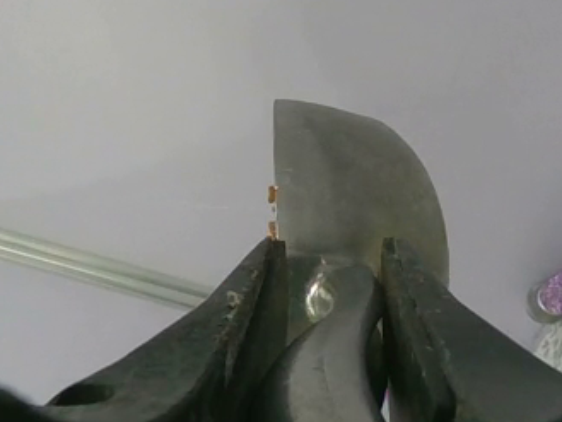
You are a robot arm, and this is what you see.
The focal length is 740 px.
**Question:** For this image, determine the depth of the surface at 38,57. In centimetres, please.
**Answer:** 82.7

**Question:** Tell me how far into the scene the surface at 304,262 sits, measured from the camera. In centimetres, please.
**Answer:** 14.9

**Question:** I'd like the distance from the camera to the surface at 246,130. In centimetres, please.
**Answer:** 82.9

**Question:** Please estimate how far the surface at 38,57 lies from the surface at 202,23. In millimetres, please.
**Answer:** 210

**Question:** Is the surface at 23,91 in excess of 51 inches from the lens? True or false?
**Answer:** false

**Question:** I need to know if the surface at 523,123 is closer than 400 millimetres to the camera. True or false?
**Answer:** false

